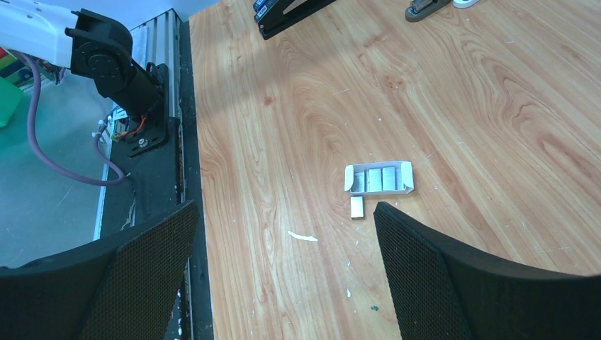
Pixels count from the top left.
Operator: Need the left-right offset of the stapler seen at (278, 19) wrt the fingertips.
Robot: left: 1.0 inches
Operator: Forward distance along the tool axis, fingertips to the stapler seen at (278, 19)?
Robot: approx. 17.0 inches
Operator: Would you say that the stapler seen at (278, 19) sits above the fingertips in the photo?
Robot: yes
